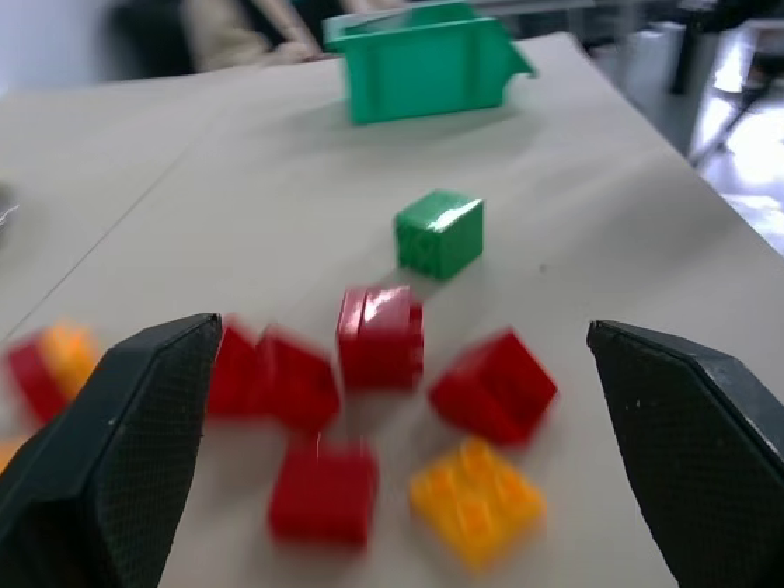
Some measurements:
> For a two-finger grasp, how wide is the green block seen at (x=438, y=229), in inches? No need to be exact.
Approximately 2 in
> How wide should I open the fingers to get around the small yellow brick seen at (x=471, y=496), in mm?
Approximately 34 mm
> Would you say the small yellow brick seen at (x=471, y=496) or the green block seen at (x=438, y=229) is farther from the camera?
The green block
